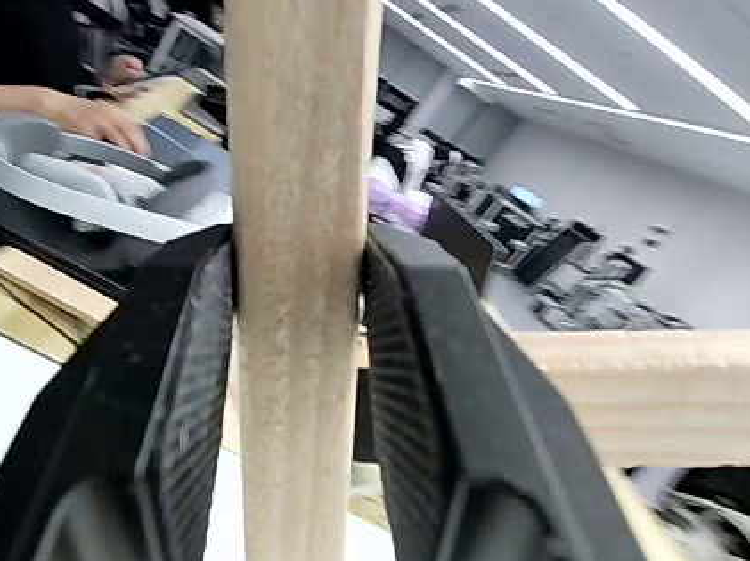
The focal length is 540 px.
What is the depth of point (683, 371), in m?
0.109
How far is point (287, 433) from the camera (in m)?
0.101
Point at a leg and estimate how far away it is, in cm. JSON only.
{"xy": [296, 52], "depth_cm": 7.9}
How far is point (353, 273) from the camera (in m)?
0.091
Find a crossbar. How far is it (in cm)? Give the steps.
Pixel: (731, 399)
Edge pixels: (692, 332), (694, 464)
Size in the image = sqrt((694 - 692)**2 + (464 - 332)**2) = 132 px
Real size ~ 2.9 cm
Depth = focal length * real size / size in the image = 540 * 2.9 / 132 = 11.9 cm
